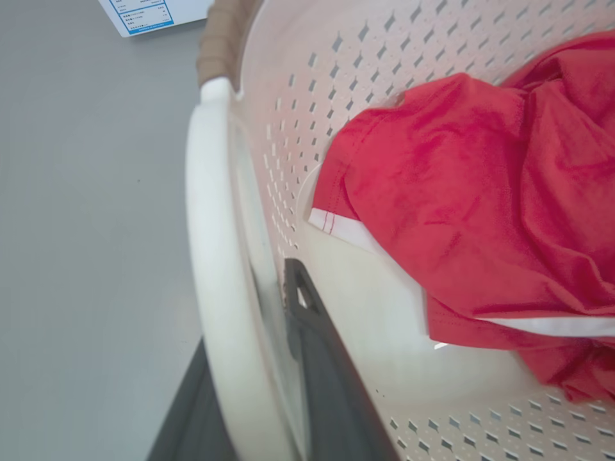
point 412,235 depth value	197 mm.
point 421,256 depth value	196 mm.
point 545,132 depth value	190 mm.
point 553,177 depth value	187 mm.
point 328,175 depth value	203 mm.
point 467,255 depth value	194 mm.
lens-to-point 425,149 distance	210 mm.
